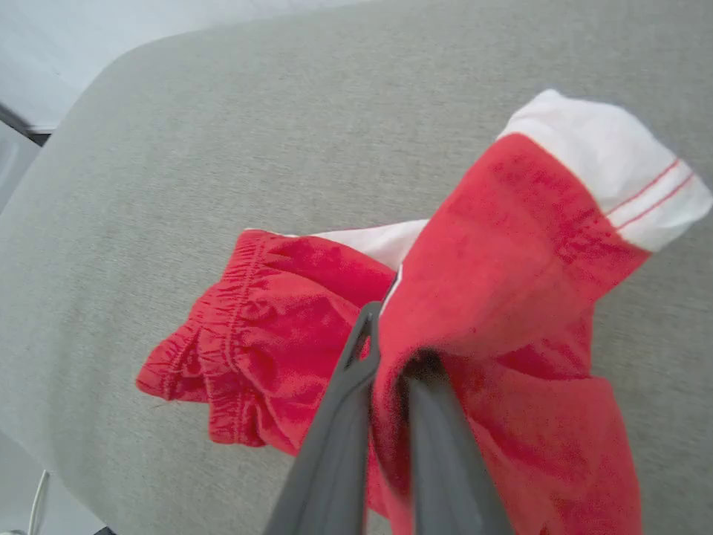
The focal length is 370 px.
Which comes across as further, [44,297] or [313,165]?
[44,297]

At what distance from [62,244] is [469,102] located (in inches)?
14.16

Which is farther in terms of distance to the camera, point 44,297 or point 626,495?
point 44,297

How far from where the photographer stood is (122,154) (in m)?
0.361

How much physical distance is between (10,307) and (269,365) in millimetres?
329

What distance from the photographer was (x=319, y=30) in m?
0.348

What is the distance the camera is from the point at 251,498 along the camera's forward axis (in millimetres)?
192

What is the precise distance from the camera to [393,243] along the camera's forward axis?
19.1 centimetres

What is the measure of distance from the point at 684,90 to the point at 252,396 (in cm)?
27.9

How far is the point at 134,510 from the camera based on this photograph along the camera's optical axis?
0.732 feet

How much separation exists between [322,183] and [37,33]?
98.5 cm

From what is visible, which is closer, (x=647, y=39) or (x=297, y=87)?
(x=647, y=39)

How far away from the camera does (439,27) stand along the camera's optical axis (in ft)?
0.909

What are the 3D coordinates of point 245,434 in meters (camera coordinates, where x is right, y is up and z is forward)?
(-0.055, -0.083, 0.188)

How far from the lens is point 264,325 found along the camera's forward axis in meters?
0.174

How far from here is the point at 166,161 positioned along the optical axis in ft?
1.060

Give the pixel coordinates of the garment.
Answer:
[509, 253]

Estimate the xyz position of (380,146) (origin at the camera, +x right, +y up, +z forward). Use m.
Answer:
(0.015, 0.079, 0.237)
